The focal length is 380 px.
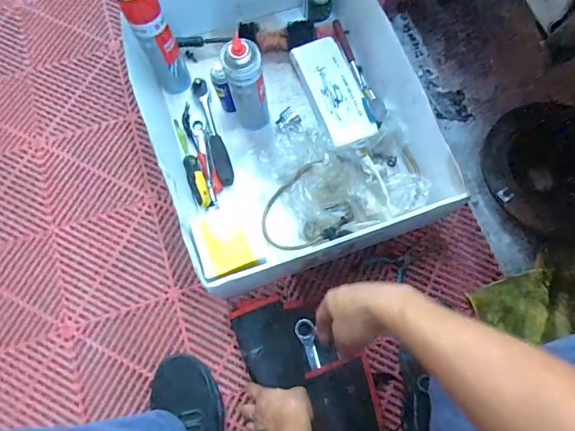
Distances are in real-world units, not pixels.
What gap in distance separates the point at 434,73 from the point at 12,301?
958mm

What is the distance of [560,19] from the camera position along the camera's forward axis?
1.435 feet

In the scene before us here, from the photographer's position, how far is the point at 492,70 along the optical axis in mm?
844

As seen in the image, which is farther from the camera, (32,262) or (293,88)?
(293,88)

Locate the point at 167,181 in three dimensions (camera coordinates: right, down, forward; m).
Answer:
(-0.194, -0.055, 0.611)

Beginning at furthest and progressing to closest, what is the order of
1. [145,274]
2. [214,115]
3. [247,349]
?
1. [214,115]
2. [145,274]
3. [247,349]

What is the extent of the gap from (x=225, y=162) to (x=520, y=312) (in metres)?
0.603

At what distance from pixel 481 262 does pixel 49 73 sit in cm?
98.9

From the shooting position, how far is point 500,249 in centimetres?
73.1

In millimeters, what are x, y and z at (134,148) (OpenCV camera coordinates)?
(-313, -136, 773)

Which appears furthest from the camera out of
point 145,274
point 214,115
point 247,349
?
point 214,115

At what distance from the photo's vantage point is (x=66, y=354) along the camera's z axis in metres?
0.661

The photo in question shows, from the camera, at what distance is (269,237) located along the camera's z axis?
2.335ft

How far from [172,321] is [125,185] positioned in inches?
11.27

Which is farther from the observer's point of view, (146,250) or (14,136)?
(14,136)

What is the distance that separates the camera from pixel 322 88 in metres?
0.751

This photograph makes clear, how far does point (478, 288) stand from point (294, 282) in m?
0.339

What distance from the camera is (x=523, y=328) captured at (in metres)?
0.660

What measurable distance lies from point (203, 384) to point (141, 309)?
18.2 cm

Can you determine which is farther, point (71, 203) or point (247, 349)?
point (71, 203)

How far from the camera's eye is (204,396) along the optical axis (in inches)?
23.46

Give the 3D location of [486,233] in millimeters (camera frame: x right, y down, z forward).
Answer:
(389, 34, 736)

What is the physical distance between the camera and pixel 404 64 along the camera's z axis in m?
0.660
